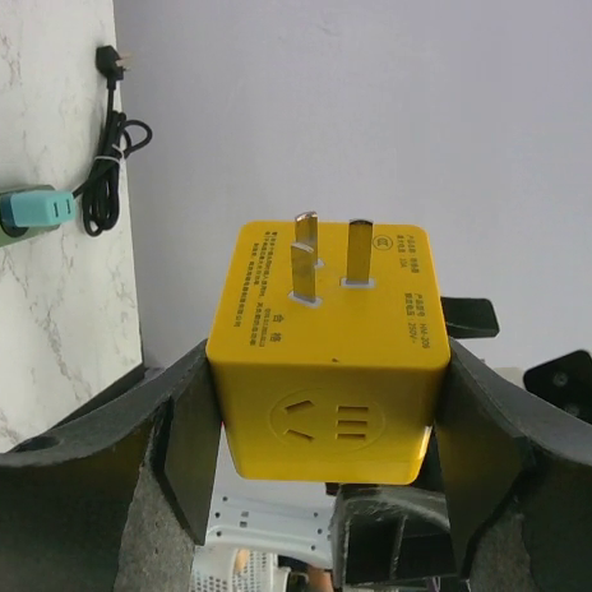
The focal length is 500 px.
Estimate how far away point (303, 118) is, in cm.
72.8
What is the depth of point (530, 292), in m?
0.753
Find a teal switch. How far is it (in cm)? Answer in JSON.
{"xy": [38, 208], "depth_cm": 41.6}
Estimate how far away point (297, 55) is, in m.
0.712
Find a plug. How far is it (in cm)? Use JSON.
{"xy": [328, 364], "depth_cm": 11.5}
